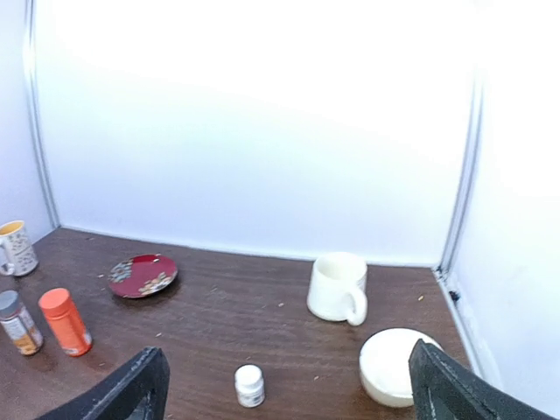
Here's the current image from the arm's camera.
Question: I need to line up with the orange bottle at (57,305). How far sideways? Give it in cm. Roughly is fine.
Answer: 33 cm to the left

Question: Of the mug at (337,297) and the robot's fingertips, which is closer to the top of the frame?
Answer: the mug at (337,297)

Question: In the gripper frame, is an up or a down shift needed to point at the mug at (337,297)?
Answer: down

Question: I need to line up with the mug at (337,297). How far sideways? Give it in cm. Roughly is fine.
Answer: 8 cm to the right

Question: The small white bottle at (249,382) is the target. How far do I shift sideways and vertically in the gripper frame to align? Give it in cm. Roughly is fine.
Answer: 4 cm to the left / 23 cm down

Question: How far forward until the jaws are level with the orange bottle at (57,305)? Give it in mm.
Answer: 180 mm

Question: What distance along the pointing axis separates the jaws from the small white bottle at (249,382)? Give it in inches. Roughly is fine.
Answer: 5 in

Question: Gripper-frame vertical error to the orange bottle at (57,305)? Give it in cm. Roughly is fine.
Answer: 18 cm down

